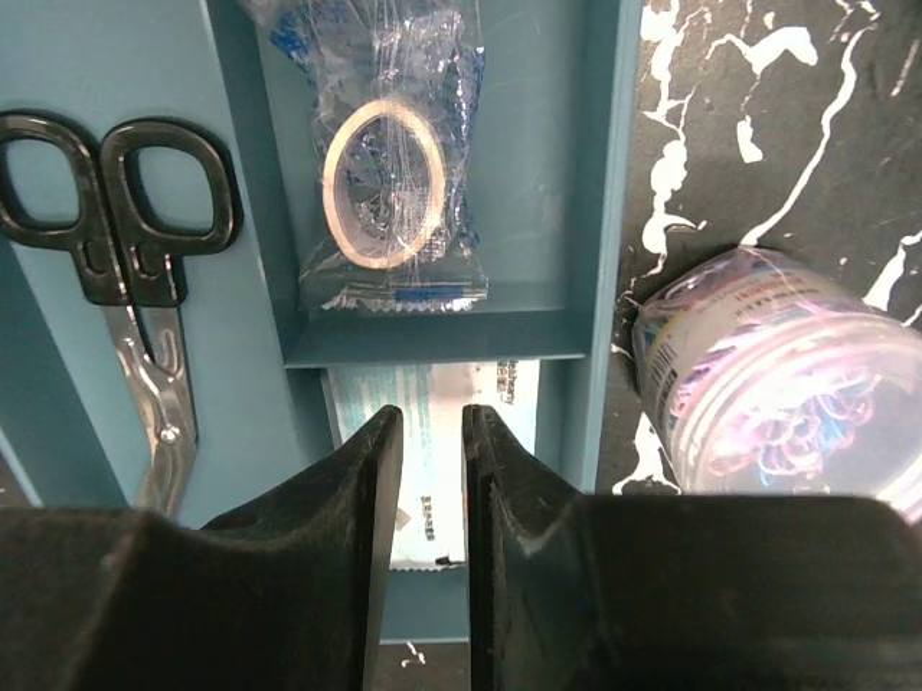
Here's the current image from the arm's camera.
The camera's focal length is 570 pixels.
(1) Laying a cloth over one half of the frame, right or left, which half leaves the scissors near (126, 252) uncovered?
Solution: right
(2) Suppose the picture is rotated 360 degrees. Which side of the gripper would the scissors near (126, 252) then be on, right or left?
Solution: left
